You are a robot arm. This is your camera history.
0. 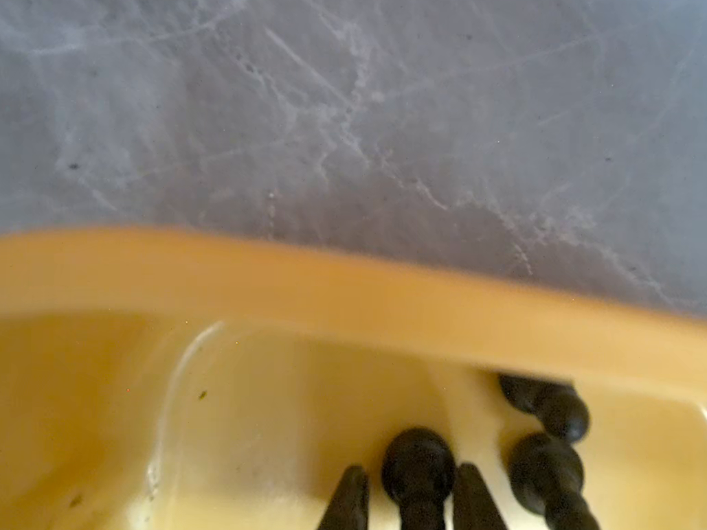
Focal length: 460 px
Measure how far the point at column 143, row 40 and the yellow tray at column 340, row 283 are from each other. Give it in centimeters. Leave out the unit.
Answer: 9.0
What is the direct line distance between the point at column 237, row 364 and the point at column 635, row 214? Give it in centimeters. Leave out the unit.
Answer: 9.1
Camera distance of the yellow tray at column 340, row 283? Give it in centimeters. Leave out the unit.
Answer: 3.4
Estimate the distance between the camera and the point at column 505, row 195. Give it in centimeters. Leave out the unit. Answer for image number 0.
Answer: 9.5
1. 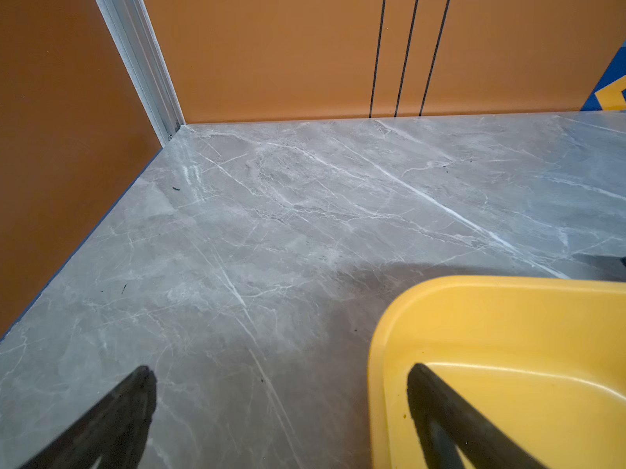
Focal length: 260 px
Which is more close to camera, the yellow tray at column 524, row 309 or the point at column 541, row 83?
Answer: yellow tray at column 524, row 309
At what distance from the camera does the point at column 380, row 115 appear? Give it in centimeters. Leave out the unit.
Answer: 42.7
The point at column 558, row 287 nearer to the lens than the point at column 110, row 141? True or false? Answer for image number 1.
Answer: True.
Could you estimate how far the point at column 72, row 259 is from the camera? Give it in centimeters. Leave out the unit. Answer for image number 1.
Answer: 23.3
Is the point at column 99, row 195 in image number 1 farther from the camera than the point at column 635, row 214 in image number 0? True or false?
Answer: True.
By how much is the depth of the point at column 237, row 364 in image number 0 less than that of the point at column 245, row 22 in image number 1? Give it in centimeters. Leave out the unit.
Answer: 24.1
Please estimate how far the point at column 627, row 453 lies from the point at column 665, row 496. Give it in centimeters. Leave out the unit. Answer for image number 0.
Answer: 1.3
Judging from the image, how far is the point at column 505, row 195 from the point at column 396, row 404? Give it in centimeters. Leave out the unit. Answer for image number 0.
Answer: 4.8
